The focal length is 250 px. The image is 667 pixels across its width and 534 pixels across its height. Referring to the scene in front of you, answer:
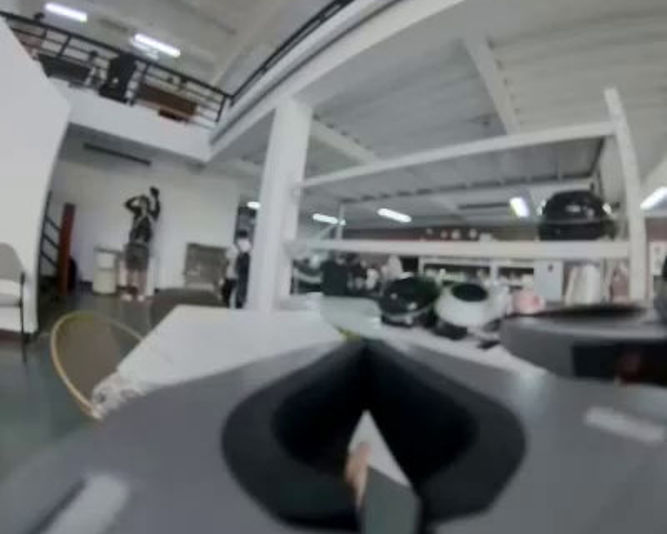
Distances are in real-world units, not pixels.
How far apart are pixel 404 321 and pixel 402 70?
6.139 ft

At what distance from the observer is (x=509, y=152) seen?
0.790 meters

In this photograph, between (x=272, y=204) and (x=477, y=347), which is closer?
(x=477, y=347)

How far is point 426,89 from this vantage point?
5.700 feet

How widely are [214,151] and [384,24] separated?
118.33 inches

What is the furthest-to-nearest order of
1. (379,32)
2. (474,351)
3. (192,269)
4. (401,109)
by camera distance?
(192,269)
(401,109)
(379,32)
(474,351)

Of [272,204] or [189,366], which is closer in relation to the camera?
[189,366]

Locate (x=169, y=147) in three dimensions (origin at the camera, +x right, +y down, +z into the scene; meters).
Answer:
(-2.382, -1.578, 2.999)

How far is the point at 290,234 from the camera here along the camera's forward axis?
1.882 metres

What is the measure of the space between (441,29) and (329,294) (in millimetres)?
1948

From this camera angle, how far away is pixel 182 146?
10.250ft

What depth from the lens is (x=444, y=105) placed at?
1.916 metres

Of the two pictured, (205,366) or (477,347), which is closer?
(205,366)

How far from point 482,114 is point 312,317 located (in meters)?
2.428

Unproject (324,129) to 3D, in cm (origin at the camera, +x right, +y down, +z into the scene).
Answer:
(-13.0, -154.2, 255.2)

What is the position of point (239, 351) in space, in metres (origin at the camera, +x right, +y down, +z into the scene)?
(-0.296, 0.270, 0.782)

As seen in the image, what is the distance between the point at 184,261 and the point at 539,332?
5097 mm

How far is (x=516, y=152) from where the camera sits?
2.552ft

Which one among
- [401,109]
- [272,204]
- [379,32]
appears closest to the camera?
[379,32]

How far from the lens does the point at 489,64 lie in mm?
1168

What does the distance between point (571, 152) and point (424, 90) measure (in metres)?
1.559

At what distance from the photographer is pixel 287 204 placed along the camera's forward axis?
6.041 ft

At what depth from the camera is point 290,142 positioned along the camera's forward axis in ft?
5.901
